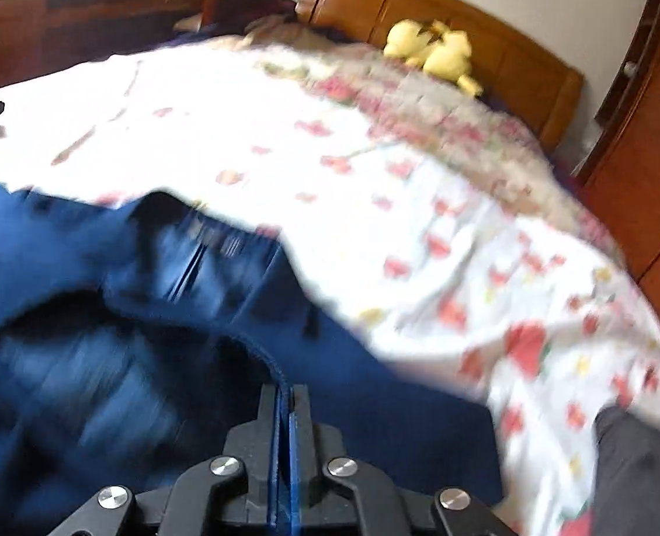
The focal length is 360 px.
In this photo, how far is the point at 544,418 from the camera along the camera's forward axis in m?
0.29

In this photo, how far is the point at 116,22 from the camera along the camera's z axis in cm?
96.1

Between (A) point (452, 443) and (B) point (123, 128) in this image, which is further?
(B) point (123, 128)

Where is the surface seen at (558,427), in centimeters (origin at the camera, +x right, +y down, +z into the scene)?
(23.6, 14.9, 28.2)

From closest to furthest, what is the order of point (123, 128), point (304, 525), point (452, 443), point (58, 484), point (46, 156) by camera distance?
point (304, 525) → point (58, 484) → point (452, 443) → point (46, 156) → point (123, 128)

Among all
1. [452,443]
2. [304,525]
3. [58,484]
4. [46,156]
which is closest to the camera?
[304,525]

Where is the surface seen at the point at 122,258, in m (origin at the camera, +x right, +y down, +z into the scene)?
(-0.154, -0.010, 0.238)

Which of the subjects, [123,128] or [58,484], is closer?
[58,484]

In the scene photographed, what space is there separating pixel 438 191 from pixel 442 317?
296 mm

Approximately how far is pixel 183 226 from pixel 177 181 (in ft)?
0.34

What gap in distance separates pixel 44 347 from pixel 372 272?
0.945 ft

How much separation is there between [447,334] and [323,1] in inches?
67.63

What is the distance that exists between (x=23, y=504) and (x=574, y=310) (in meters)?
0.57

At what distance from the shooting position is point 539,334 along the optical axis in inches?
14.09

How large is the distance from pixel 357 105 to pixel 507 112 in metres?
0.97

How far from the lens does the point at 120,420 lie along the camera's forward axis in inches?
5.18

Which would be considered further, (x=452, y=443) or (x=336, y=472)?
(x=452, y=443)

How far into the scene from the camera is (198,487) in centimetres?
5.9

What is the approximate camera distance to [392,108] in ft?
2.95

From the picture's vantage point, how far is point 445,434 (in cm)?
19.5

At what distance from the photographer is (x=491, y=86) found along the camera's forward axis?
4.535 feet

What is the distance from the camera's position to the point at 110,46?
1.01 metres

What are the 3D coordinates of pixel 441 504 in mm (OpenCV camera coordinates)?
(25, 47, 59)
